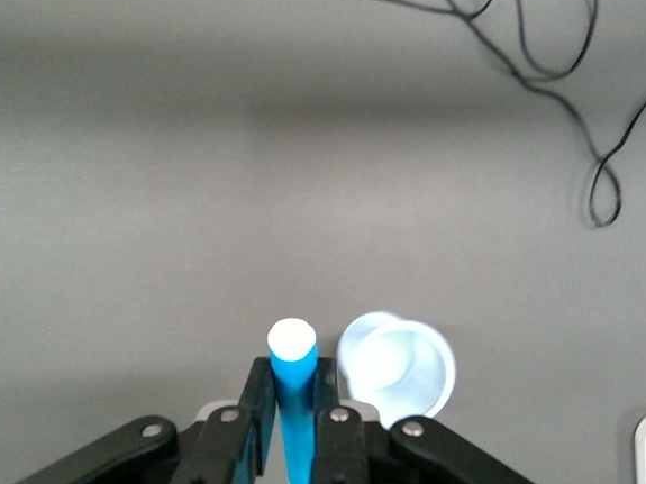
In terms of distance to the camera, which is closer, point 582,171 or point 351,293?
point 351,293

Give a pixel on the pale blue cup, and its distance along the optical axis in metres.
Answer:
[397, 366], 0.465 metres

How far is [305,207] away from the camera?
46.5cm

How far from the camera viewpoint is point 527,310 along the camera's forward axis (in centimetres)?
48.9

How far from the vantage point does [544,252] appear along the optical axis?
1.620 feet

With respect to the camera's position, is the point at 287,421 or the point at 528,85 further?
the point at 528,85

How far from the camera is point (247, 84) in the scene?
1.520ft

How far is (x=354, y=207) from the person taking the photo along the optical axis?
1.545ft

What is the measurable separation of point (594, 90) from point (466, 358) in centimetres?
34.6

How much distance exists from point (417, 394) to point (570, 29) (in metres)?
0.45

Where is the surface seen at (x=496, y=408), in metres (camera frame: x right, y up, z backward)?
(0.190, -0.182, -0.480)

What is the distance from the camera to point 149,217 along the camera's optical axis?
0.45 m

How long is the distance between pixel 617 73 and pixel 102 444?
2.042ft

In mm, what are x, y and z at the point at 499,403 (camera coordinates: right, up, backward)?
(194, -178, -481)

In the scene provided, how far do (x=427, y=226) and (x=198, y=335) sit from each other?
0.887 feet

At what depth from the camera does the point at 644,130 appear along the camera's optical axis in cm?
51.3

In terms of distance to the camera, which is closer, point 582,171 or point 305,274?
point 305,274

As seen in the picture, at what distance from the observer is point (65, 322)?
0.43 m

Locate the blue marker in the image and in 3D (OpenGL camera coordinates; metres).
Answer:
(292,399), at (-0.010, -0.054, -0.149)
